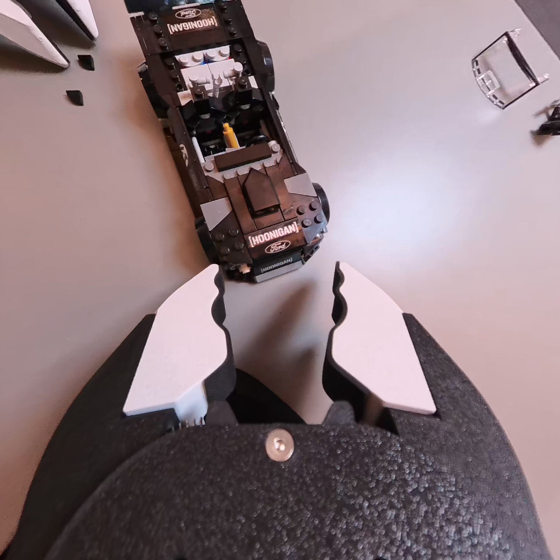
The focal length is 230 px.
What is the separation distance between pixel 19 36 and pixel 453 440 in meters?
0.26

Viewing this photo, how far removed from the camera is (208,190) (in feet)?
0.43

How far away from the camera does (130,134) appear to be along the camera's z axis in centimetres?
15.3

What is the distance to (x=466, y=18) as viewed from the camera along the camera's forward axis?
0.641 ft

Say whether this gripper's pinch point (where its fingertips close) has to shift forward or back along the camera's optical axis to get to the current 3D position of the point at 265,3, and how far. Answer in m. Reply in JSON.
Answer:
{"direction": "forward", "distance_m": 0.028}

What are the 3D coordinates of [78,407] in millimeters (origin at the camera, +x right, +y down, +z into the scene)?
(-52, 33, 60)

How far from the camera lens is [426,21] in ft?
0.62

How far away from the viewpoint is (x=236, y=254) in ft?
0.42

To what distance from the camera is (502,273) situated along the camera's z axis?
181 mm

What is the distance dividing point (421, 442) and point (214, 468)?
4.6 cm

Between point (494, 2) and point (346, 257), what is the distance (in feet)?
0.86

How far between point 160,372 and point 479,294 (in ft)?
0.70

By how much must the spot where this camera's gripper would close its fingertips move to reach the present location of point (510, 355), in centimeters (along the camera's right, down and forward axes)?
(17.2, 6.4, 3.1)

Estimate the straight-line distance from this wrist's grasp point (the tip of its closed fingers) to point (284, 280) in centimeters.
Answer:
1.7

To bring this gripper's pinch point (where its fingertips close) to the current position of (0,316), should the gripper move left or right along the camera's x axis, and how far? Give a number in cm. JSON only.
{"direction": "left", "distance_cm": 16.0}

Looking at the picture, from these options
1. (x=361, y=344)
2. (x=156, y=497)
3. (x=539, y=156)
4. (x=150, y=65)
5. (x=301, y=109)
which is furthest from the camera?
(x=539, y=156)

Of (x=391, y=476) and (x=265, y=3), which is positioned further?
(x=265, y=3)

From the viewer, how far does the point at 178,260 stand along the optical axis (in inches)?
5.92

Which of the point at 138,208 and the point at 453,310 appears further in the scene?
the point at 453,310

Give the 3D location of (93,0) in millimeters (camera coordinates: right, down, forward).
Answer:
(-124, -185, 156)

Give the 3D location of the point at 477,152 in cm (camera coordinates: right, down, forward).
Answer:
(15.6, -10.1, 18.6)

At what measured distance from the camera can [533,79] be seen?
18.0 cm

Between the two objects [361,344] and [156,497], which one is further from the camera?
[361,344]

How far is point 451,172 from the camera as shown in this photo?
18.2 cm

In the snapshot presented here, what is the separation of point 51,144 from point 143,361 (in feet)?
0.54

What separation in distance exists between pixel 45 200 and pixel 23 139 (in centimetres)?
4.0

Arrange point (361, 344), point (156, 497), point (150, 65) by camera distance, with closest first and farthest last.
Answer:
1. point (156, 497)
2. point (361, 344)
3. point (150, 65)
